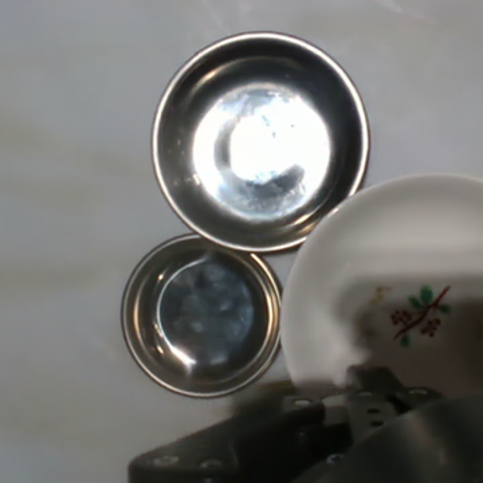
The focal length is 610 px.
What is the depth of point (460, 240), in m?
0.217
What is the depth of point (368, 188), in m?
0.209
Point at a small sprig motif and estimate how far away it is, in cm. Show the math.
Position in the image: (428, 306)
Edge pixels: (397, 338), (447, 292)
Apparent span = sqrt((447 - 397)^2 + (338 - 292)^2) = 68 px
Actual span: about 2.5 cm
Depth = focal length * actual span / apparent span = 610 * 2.5 / 68 = 22.4 cm
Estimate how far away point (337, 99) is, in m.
0.221
